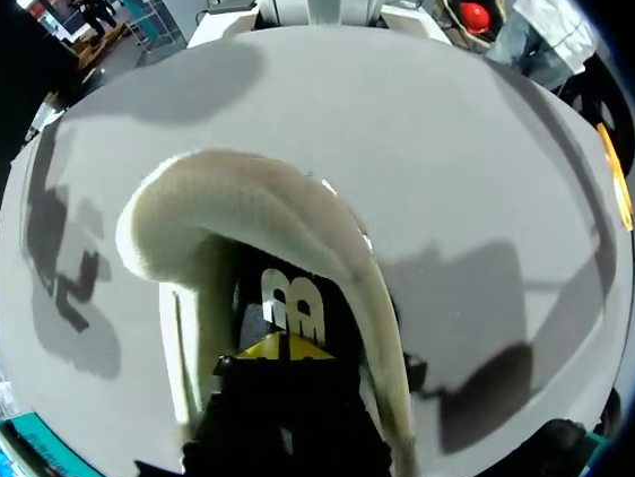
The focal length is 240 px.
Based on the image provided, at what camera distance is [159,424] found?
0.13m

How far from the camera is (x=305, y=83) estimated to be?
0.18 m

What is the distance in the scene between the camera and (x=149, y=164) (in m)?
0.17

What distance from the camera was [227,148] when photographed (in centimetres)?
16.6

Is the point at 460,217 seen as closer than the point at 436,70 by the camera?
Yes

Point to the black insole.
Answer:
(287,305)

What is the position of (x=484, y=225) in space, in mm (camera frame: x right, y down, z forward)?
(131, -11, 153)

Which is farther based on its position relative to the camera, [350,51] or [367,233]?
[350,51]

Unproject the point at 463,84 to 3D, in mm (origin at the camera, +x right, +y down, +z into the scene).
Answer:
(160, -164, 179)

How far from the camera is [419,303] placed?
0.14 m

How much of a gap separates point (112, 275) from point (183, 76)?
218 mm

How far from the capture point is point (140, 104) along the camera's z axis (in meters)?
0.18

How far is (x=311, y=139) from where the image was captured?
166 mm

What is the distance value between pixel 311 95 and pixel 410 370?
8.74 inches

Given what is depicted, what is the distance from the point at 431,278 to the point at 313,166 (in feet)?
0.36

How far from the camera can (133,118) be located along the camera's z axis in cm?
17.8

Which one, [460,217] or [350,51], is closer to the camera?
[460,217]

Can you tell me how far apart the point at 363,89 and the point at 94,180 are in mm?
285
